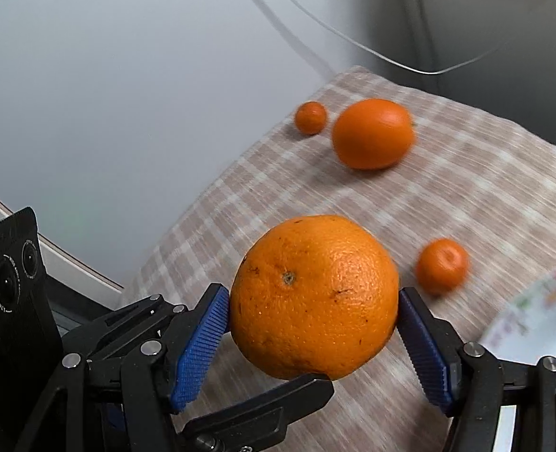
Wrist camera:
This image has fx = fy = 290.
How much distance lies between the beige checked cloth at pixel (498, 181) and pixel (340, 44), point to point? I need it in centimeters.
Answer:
28.6
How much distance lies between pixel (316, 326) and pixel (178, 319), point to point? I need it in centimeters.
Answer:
4.7
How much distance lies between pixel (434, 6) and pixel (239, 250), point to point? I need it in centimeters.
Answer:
43.8
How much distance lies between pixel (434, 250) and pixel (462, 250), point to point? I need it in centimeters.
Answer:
1.9
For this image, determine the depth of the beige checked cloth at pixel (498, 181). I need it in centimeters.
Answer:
18.8
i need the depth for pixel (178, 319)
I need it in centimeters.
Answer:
9.3
